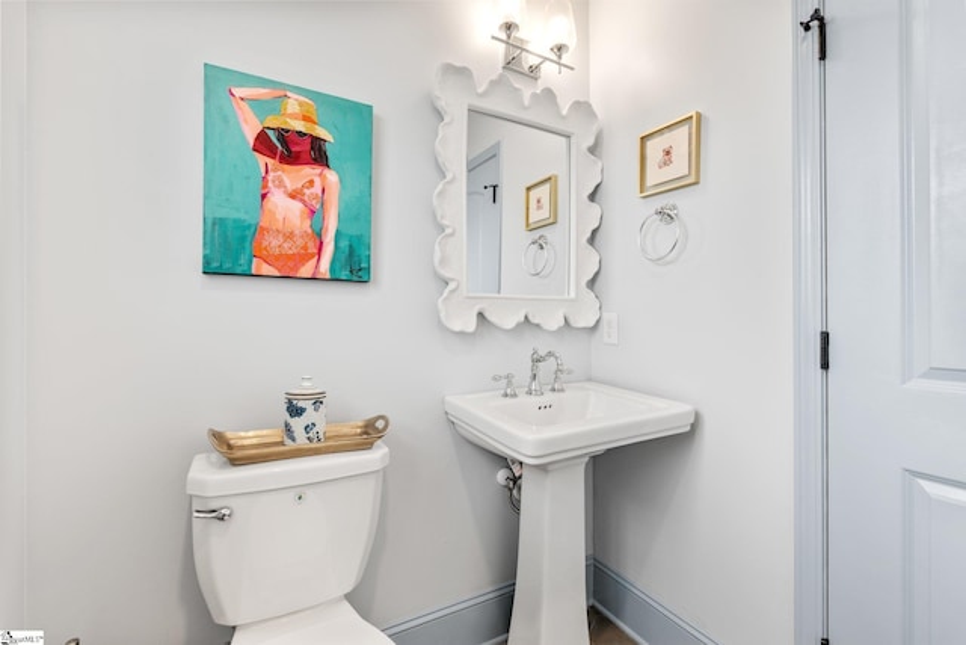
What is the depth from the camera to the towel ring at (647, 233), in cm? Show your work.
Edge pixels: (660, 205), (660, 262)
Physical size parallel to the image plane ≈ 19.0 cm
Apparent size = 262 - 205 = 57 px
Focal length ≈ 450 px
Distance = focal length · physical size / apparent size = 450 · 19.0 / 57 = 150.0 cm
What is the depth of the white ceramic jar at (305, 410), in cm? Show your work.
Edge pixels: (305, 376), (304, 444)
Physical size parallel to the image plane ≈ 17.1 cm
Apparent size = √((305 - 304)² + (444 - 376)²) = 68 px
Distance = focal length · physical size / apparent size = 450 · 17.1 / 68 = 113.2 cm
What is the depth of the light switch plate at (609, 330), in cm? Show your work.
Edge pixels: (609, 312), (609, 344)
Physical size parallel to the image plane ≈ 12.3 cm
Apparent size = 344 - 312 = 32 px
Distance = focal length · physical size / apparent size = 450 · 12.3 / 32 = 173.0 cm
